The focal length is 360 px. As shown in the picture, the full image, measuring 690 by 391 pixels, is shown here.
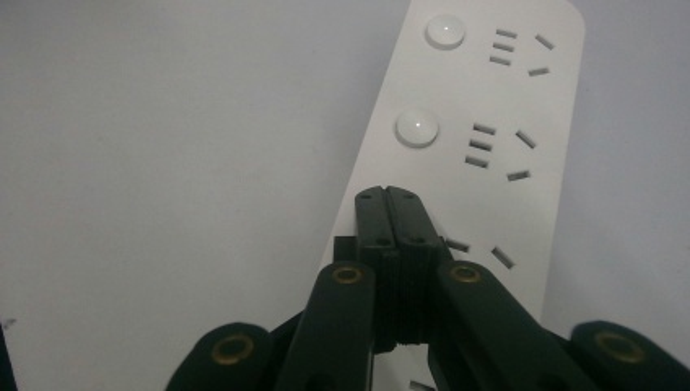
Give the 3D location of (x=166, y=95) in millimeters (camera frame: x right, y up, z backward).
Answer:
(-84, 47, -166)

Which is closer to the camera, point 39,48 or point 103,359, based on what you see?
point 103,359

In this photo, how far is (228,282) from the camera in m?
0.14

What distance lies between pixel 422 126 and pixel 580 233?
0.08 meters

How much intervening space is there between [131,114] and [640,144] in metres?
0.23

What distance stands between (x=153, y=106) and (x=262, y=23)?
0.07 meters

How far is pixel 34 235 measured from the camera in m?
0.15

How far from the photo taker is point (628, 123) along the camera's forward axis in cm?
15.9

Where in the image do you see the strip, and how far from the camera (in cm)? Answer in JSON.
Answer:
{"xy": [497, 98], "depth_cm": 12.6}

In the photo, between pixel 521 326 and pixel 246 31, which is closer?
pixel 521 326

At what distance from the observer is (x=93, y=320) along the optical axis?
13.5 cm

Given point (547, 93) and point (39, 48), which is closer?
point (547, 93)

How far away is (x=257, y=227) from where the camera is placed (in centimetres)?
14.6

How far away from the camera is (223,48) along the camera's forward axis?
174 millimetres

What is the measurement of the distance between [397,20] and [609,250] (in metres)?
0.14

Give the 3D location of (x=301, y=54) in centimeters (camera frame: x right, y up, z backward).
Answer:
(-2.1, 6.9, -17.3)

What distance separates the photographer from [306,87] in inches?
6.57

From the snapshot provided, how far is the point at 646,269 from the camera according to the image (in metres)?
0.14
